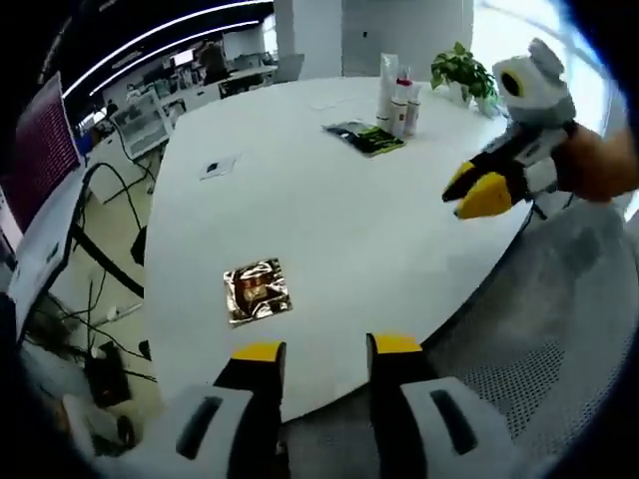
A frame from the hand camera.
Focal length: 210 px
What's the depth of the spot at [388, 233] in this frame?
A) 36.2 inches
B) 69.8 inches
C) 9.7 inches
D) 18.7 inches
C
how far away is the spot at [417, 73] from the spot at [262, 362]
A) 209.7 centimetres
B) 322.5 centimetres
B
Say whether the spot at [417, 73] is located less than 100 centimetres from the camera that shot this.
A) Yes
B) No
B
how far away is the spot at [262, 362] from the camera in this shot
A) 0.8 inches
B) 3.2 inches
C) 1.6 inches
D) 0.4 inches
B
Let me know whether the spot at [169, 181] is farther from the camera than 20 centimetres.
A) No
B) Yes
B
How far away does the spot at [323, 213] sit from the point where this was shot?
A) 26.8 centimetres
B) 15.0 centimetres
A
